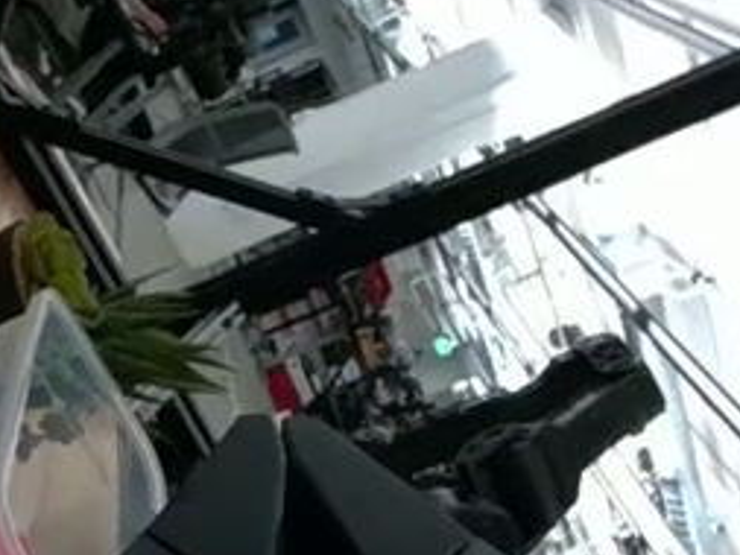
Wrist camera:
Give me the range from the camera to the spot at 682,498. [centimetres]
Around 446.0 centimetres.

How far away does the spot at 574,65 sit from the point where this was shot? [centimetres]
Somewhere near 437.3 centimetres.

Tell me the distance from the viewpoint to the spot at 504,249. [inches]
Depth: 173.6 inches.

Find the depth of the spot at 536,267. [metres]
The spot at 536,267 sits about 4.404 metres away.

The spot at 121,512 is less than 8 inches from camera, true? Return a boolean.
False

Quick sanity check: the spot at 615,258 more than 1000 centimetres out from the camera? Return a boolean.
False

